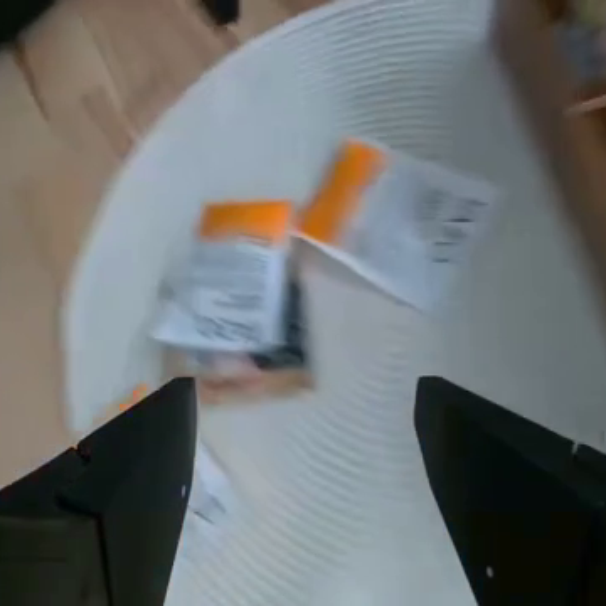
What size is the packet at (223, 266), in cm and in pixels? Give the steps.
True size ~ 8.2 cm
Opposite edges: (220, 353), (226, 203)
Size in pixels = sqrt((226 - 220)**2 + (353 - 203)**2) = 150 px
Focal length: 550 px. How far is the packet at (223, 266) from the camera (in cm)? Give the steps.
Depth = focal length * true size / size in pixels = 550 * 8.2 / 150 = 30.1 cm
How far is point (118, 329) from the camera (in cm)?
30.2
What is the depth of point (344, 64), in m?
0.296
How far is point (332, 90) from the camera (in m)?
0.295
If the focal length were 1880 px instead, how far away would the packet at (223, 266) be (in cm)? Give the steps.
Depth = focal length * true size / size in pixels = 1880 * 8.2 / 150 = 102.8 cm
